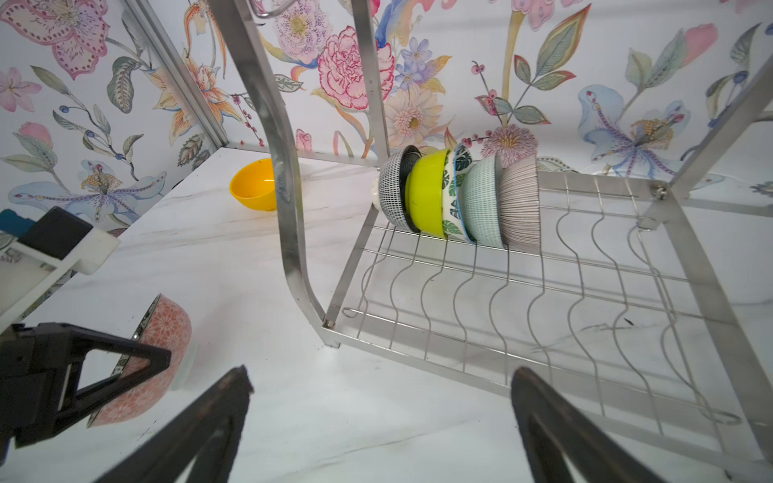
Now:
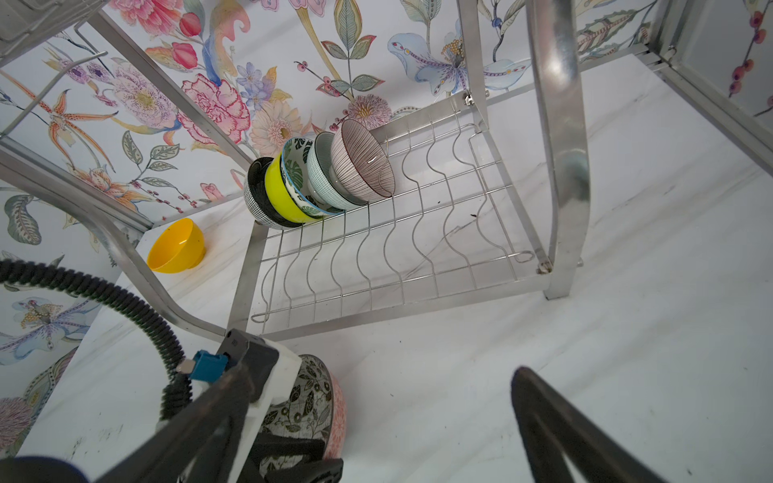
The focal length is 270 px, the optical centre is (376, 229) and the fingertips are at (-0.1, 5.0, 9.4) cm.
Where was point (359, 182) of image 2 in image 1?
[532, 229]
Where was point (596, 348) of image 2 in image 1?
out of view
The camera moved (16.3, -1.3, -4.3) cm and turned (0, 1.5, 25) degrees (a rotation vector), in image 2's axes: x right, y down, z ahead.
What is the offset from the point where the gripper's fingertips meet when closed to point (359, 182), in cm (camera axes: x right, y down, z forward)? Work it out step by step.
Same point in image 1: (532, 229)
Lens distortion: small
Corrected for the turn = (532, 229) rotated by (0, -1.5, -25) degrees = (509, 166)
Parallax in x = 509 − 359 = 150 px
Pixels from centre = 509 − 376 = 133 px
Depth = (focal length × move right − pixels from centre × move ahead) / parallax = (270 × 16.3 − 133 × (-4.3)) / 150 = (4401 − (-571.9)) / 150 = 4972.9 / 150 = 33.2 cm
Right of the camera ≈ -2.1 cm
Down from the camera ≈ -5.4 cm
Offset = (right, down, depth) − fingertips = (-2.1, -5.4, 33.2) − (-0.1, 5.0, 9.4) = (-2.0, -10.4, 23.8) cm
Between the fingers? no
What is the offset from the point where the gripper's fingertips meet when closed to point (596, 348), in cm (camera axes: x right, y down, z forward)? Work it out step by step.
Same point in image 1: out of view, so can't triangulate
Depth ≈ 24.0 cm
Right of the camera ≈ 19.6 cm
Down from the camera ≈ 10.0 cm
Offset = (right, down, depth) − fingertips = (19.6, 10.0, 24.0) − (-0.1, 5.0, 9.4) = (19.7, 5.0, 14.6) cm
Between the fingers? no
